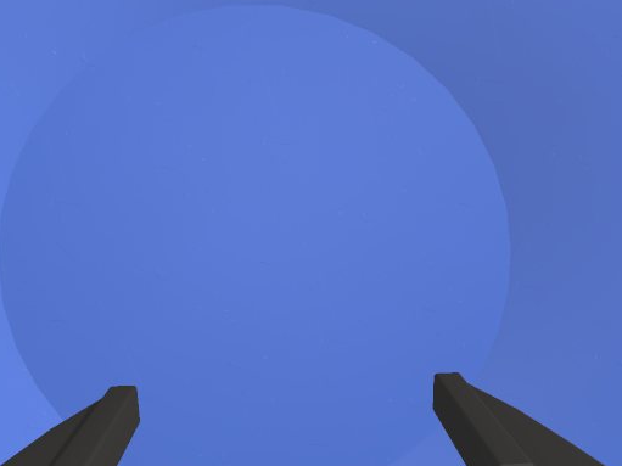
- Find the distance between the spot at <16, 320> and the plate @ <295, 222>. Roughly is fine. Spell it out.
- Eight centimetres
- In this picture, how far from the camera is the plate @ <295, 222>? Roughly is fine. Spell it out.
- Twelve centimetres
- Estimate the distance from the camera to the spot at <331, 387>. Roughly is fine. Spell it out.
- Thirteen centimetres
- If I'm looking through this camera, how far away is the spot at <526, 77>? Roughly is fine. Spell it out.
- Twelve centimetres
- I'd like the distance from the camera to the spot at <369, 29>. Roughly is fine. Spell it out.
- Twelve centimetres
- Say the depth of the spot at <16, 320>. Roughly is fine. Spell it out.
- Twelve centimetres
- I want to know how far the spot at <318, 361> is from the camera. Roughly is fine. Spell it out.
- Thirteen centimetres
